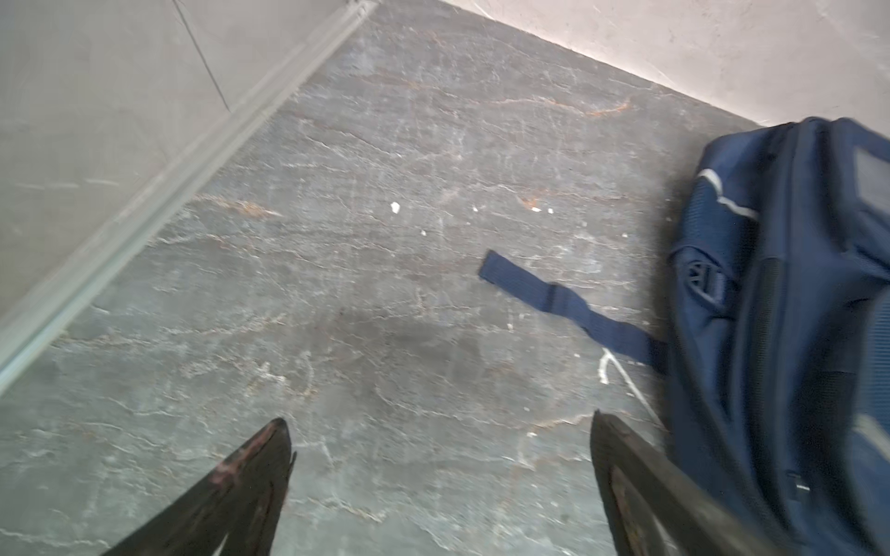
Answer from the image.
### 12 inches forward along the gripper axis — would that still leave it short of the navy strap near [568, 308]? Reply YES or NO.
NO.

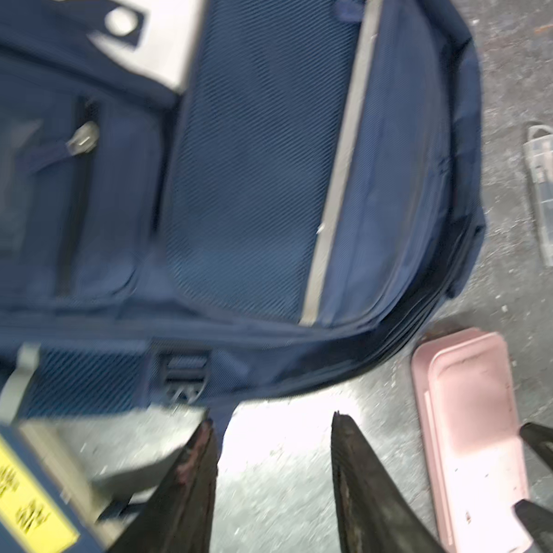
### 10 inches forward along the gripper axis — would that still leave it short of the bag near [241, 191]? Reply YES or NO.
NO.

